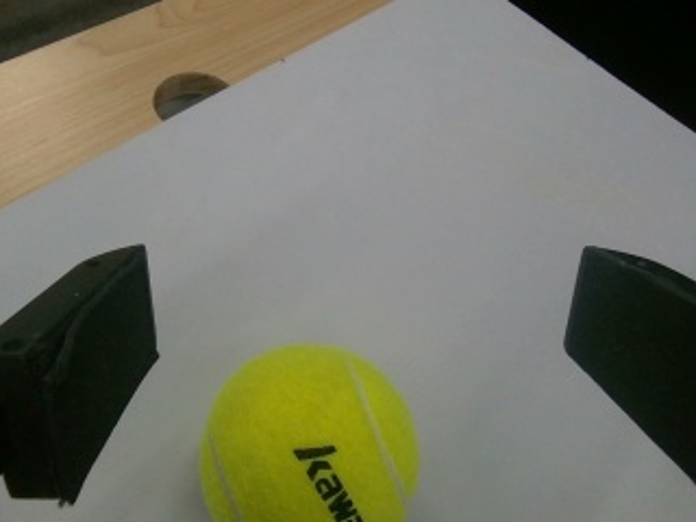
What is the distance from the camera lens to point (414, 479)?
13.8 cm

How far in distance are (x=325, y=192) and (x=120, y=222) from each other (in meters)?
0.098

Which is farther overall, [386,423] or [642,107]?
[642,107]

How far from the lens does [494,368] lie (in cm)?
21.8

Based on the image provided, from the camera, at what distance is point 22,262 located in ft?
0.601

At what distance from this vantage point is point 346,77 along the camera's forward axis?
0.933 ft

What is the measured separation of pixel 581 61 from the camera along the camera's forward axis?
0.352 meters

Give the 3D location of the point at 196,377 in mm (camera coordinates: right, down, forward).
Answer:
(-59, 46, 181)

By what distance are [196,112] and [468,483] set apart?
21.6 cm

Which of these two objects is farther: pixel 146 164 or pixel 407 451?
pixel 146 164

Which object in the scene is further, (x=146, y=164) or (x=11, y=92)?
(x=11, y=92)

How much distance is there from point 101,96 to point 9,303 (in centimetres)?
13.8

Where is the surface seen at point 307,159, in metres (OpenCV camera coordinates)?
(-0.022, -0.053, 0.247)

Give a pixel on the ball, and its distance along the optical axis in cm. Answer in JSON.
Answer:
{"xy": [312, 442], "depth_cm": 11.9}

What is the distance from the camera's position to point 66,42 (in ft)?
0.882

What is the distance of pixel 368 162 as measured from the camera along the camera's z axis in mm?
257

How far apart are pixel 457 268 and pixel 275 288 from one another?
9.2 cm

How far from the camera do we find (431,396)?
0.666 ft
